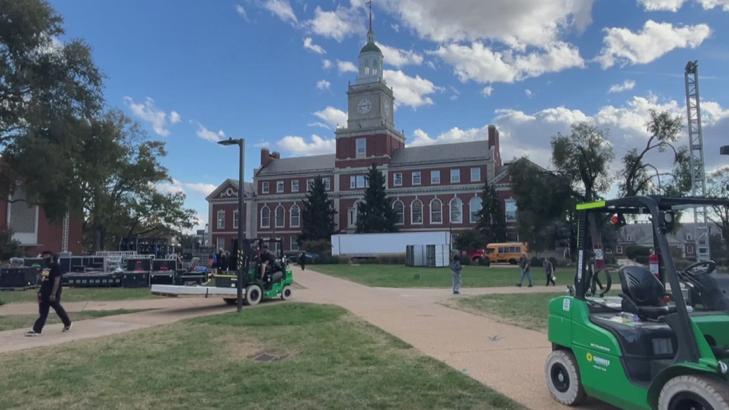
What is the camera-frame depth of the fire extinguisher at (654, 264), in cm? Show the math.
Edge pixels: (653, 249), (656, 278)
True size across the view: about 29.7 cm
Size in pixels = sqrt((656 - 653)^2 + (278 - 249)^2) = 29 px
Focal length: about 540 px
Distance from the camera = focal length * true size / size in pixels = 540 * 29.7 / 29 = 553.0 cm
